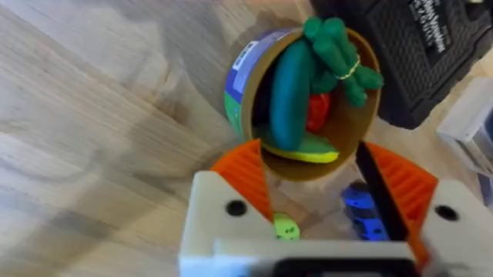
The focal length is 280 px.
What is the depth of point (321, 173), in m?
0.273
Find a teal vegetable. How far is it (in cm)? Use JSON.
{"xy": [290, 92], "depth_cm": 21.9}
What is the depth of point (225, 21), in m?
0.279
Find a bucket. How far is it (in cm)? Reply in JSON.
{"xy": [245, 89], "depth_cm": 22.4}
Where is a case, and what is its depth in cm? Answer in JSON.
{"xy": [416, 46], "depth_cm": 31.2}
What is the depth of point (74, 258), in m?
0.308
